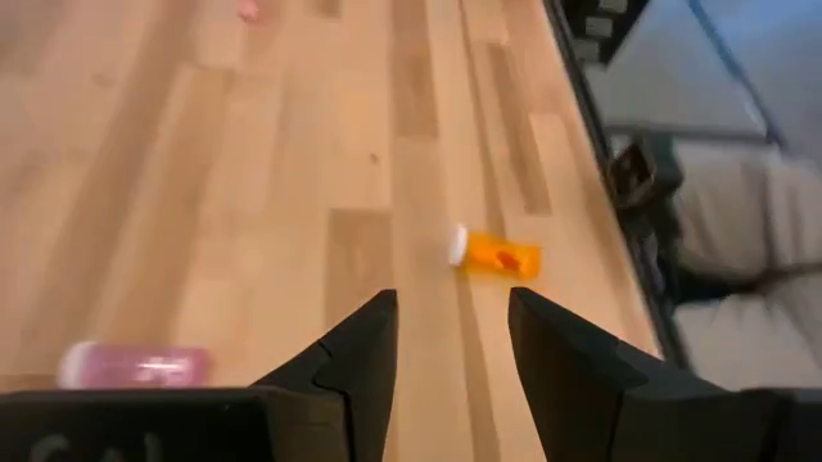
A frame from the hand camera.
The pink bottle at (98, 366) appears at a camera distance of 22cm.
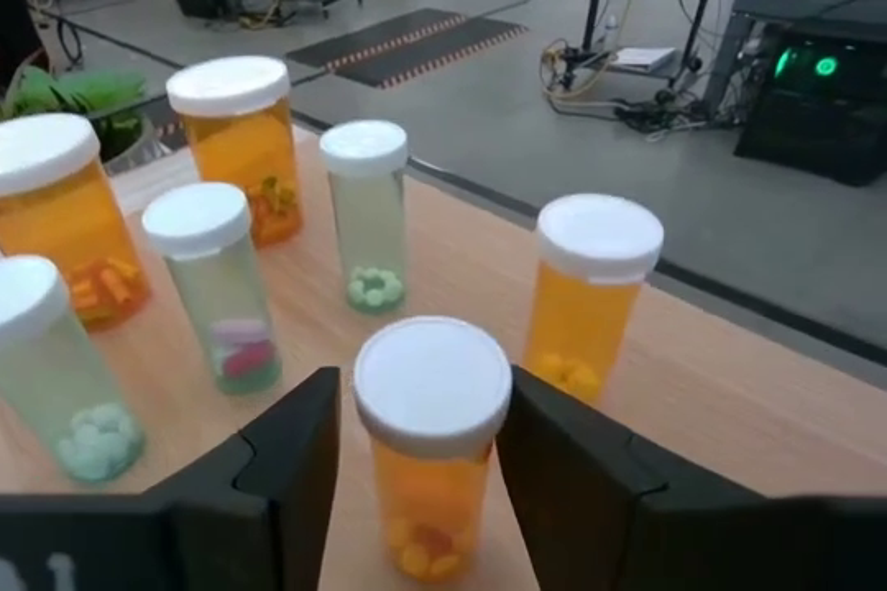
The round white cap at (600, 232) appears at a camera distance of 12cm.
